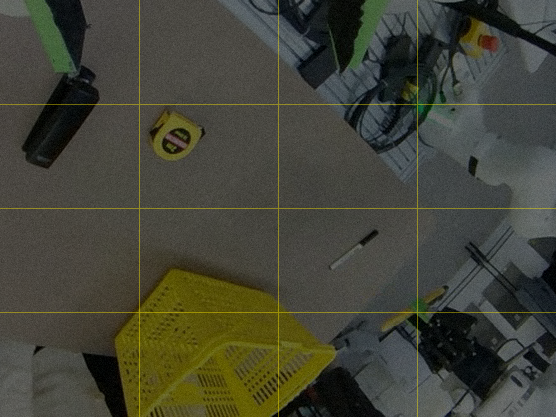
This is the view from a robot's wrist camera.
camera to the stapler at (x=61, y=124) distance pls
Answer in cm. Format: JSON {"estimate_cm": 46.4}
